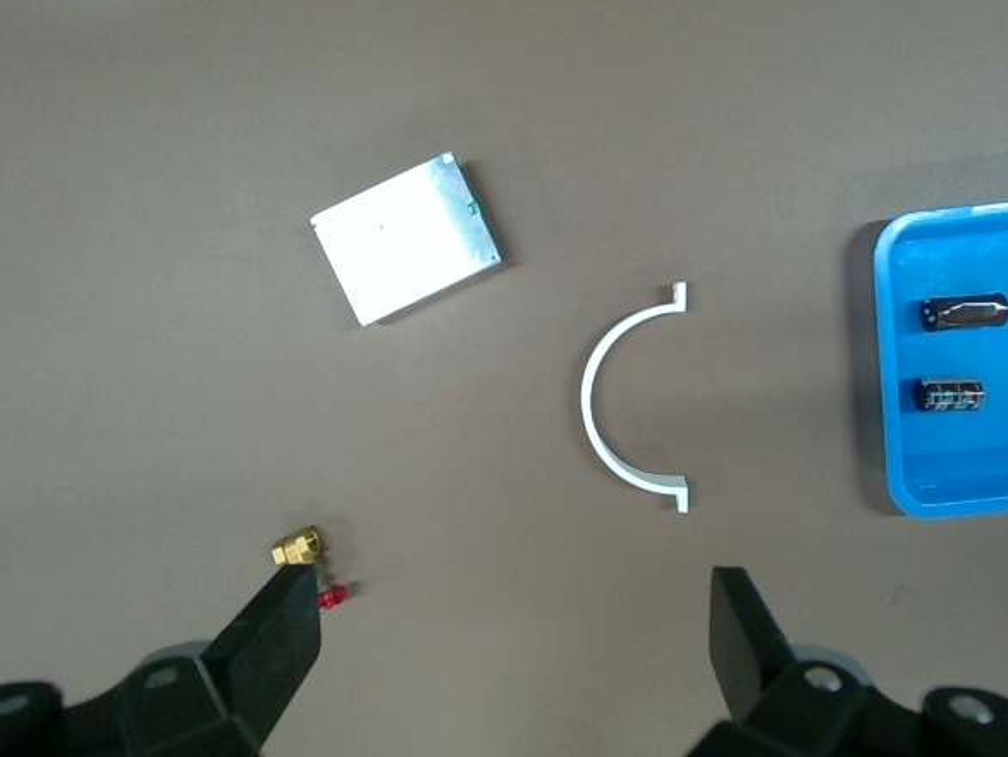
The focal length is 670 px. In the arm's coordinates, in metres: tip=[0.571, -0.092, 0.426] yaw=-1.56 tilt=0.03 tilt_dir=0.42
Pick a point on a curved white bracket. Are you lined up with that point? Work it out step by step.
Curved white bracket: pixel (671, 486)
Where the gripper would land: (551, 391)
Gap right in the image ≈ 0.104 m
Gap up in the image ≈ -0.083 m
Image right, in the arm's axes = (cos(yaw), sin(yaw)) = (cos(-1.56), sin(-1.56)) = (0.011, -1.000)
Image up, in the arm's axes = (-sin(yaw), cos(yaw)) = (1.000, 0.011)
Move = gap right × image right + gap up × image up = 0.104 × (0.011, -1.000) + (-0.083) × (1.000, 0.011) = (-0.082, -0.105) m
New position = tip + move = (0.571, -0.092) + (-0.082, -0.105) = (0.489, -0.197) m
Distance to move = √((-0.082)² + (-0.105)²) = 0.133 m
Lined up (within 0.02 m)? 0.133 ≥ 0.02, so no
